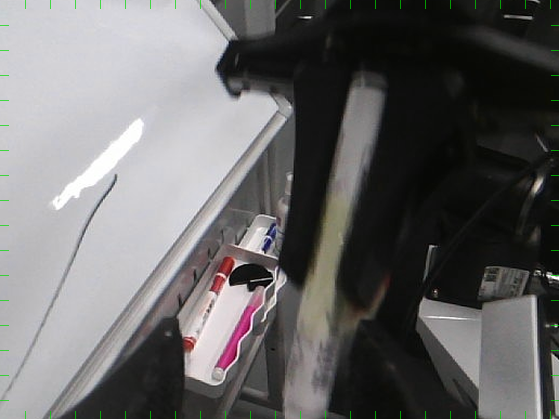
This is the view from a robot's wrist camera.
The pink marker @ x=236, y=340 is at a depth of 59.4 cm.
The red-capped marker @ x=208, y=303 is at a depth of 63.8 cm.
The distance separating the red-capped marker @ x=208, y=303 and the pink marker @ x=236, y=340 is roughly 6.6 cm.
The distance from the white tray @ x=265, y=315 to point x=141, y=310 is 24.6 cm.
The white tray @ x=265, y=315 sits 65.8 cm from the camera.
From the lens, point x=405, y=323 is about 18.2 cm away.
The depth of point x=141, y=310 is 43.6 cm.
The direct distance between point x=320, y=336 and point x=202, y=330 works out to 46.8 cm.
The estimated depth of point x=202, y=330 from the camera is 61.3 cm.
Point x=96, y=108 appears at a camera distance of 47.5 cm.
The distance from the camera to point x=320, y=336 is 16.7 cm.
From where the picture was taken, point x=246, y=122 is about 64.1 cm away.
